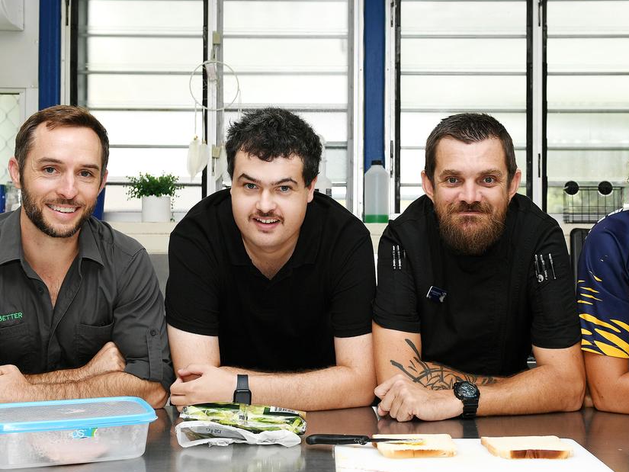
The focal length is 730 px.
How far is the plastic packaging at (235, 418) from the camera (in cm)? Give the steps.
Edges: (179, 413), (306, 423)
Physical span ≈ 21.3 cm
Span in the image = √((306 − 179)² + (423 − 413)²) = 127 px
Depth = focal length × physical span ÷ span in the image = 730 × 21.3 ÷ 127 = 122.4 cm
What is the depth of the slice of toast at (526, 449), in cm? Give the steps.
Edges: (485, 447), (570, 447)
Physical span ≈ 12.6 cm
Span in the image = 570 − 485 = 85 px
Depth = focal length × physical span ÷ span in the image = 730 × 12.6 ÷ 85 = 108.2 cm
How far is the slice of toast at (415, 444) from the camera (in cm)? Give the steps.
Edges: (375, 446), (456, 446)
Physical span ≈ 11.9 cm
Span in the image = 456 − 375 = 81 px
Depth = focal length × physical span ÷ span in the image = 730 × 11.9 ÷ 81 = 107.2 cm
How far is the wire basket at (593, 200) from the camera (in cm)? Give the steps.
Edges: (562, 201), (624, 201)
Physical span ≈ 34.2 cm
Span in the image = 624 − 562 = 62 px
Depth = focal length × physical span ÷ span in the image = 730 × 34.2 ÷ 62 = 402.7 cm
